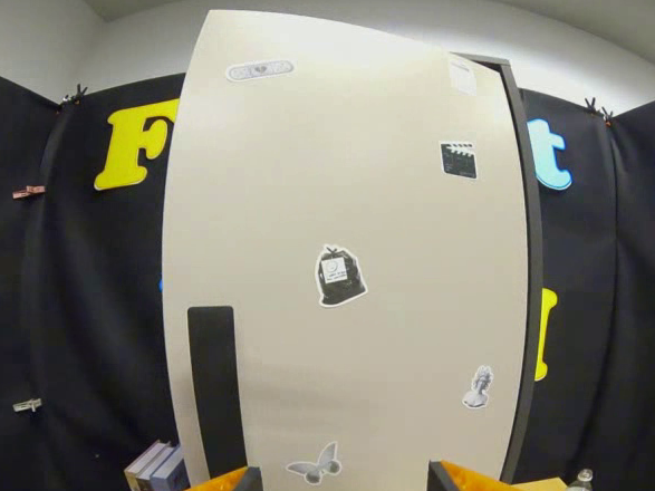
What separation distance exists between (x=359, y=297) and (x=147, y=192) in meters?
0.829

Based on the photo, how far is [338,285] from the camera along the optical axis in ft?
1.014

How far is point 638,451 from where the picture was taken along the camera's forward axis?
62.6 centimetres

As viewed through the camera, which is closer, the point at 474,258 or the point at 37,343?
the point at 474,258

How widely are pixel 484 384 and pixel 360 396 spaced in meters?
0.144

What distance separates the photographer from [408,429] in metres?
0.308

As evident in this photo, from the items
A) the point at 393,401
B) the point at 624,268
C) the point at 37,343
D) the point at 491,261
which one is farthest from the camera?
the point at 624,268

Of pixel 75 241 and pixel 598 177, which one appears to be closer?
pixel 75 241

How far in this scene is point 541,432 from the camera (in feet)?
2.859

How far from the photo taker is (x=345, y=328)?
12.02 inches

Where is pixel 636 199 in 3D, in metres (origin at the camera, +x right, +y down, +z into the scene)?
(1.001, -0.248, 0.887)

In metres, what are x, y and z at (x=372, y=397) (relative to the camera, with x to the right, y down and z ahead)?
(0.040, 0.157, 0.302)

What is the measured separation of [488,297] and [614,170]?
1.142 metres

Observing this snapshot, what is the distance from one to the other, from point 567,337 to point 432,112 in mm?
951

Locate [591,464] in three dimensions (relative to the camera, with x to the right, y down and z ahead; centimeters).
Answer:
(91.3, 79.2, 77.5)

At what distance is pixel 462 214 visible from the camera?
35.3 centimetres

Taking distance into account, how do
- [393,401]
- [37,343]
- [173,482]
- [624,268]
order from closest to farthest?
[393,401] < [173,482] < [37,343] < [624,268]

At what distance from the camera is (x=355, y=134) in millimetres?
334

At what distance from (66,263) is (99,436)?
0.589m

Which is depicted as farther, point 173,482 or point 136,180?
point 136,180

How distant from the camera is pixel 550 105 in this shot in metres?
1.039

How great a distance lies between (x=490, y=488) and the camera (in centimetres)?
9.6

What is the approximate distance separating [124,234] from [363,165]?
812 millimetres
